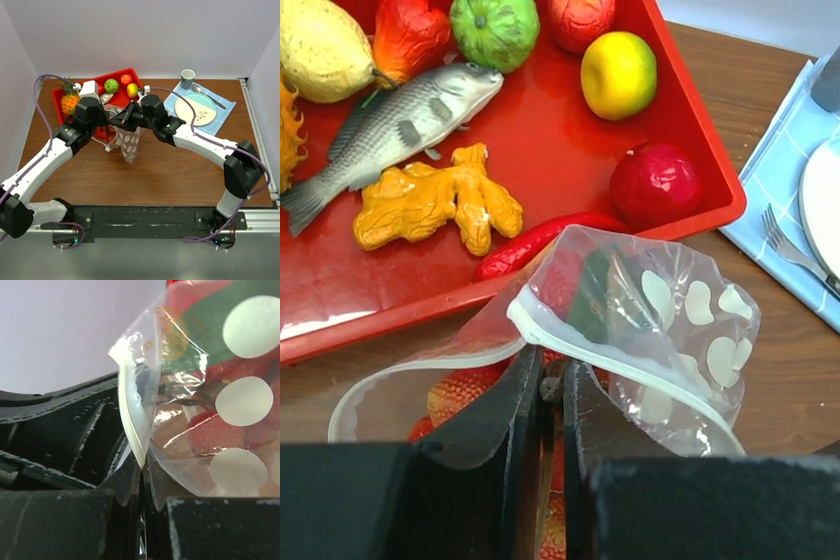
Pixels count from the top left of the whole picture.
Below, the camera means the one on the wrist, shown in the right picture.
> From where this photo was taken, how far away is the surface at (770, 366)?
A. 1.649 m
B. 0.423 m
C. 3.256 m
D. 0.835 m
B.
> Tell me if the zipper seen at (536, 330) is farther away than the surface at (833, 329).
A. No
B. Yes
A.
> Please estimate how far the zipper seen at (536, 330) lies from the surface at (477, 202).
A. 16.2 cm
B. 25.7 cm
B.
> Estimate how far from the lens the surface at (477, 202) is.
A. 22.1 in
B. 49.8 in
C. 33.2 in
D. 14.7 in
D.
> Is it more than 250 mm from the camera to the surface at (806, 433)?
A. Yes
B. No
A.
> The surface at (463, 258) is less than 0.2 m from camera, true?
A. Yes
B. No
B.
